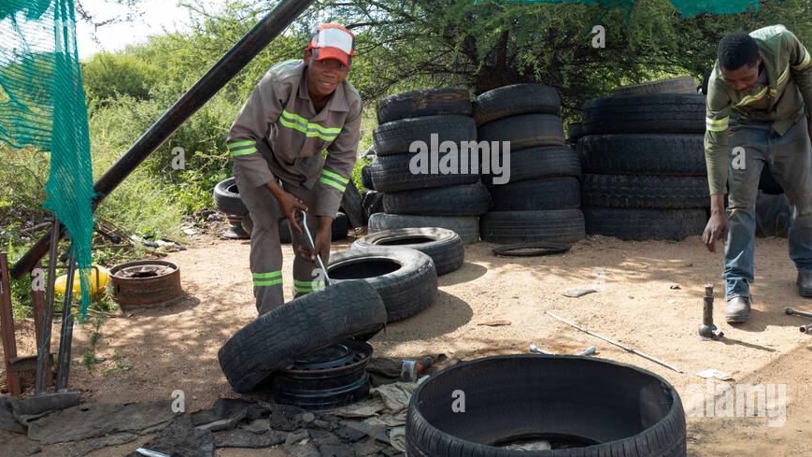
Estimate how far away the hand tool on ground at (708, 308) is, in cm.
453.5
